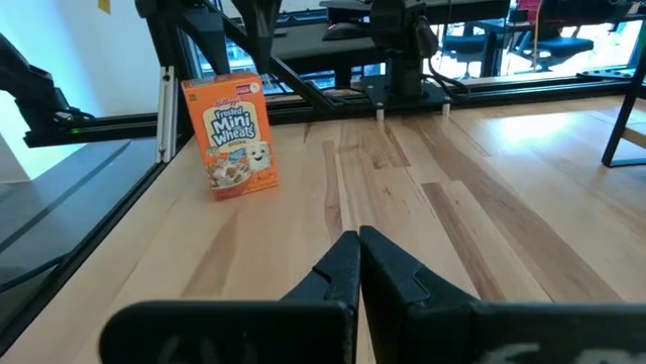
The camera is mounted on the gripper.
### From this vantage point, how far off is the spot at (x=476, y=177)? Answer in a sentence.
Its depth is about 0.353 m.

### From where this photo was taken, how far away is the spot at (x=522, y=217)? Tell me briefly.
Looks like 0.288 m.

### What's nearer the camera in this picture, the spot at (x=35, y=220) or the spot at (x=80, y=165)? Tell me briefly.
the spot at (x=35, y=220)

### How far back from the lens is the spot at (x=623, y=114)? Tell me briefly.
Depth: 0.325 m.

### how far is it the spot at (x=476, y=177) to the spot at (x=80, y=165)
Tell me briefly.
Around 2.733 m.

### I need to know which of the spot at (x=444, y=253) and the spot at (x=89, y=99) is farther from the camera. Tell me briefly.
The spot at (x=89, y=99).

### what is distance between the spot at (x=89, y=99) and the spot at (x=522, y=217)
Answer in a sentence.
The distance is about 3.496 m.

